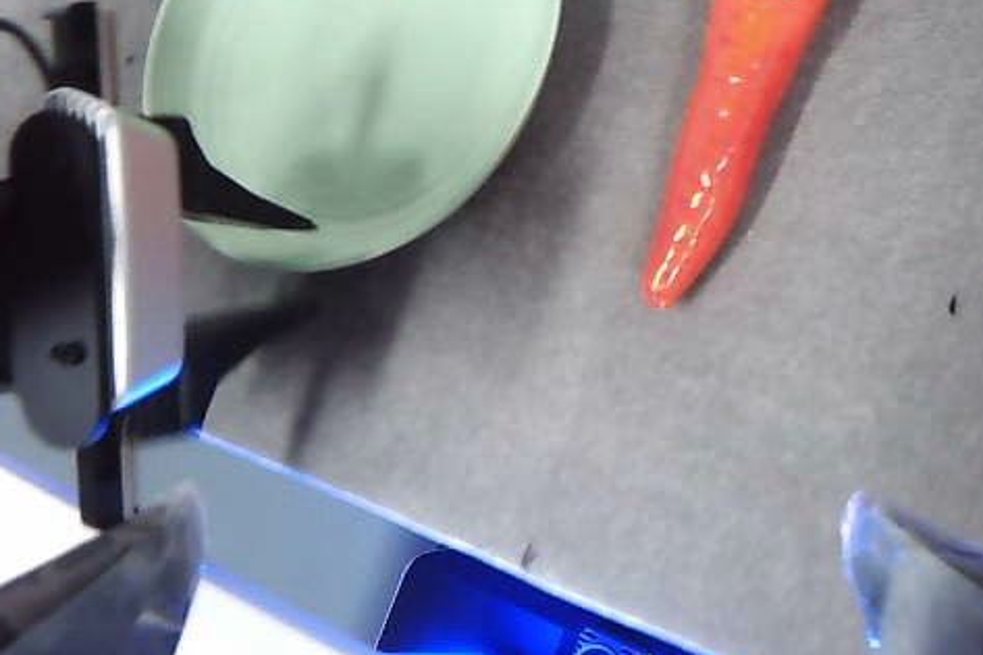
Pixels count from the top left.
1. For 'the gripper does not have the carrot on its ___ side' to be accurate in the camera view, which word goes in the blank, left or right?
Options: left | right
left
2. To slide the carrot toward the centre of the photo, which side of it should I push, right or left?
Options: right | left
right
